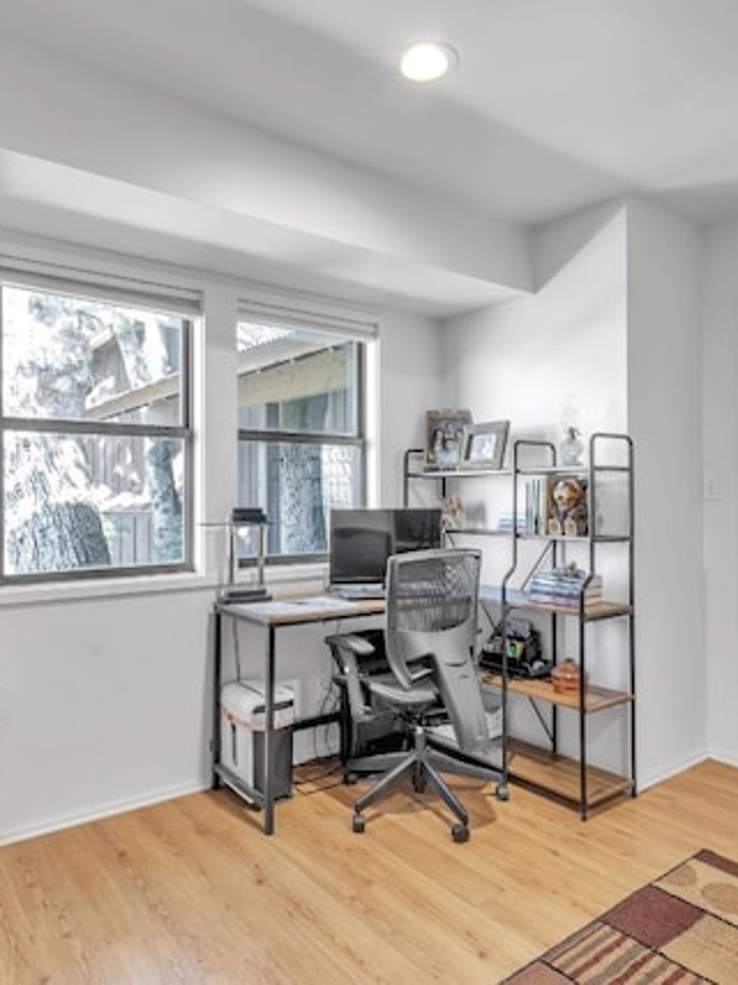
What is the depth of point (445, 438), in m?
3.86
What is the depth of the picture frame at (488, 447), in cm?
363.5
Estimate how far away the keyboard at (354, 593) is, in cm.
340.2
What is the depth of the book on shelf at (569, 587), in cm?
315.0
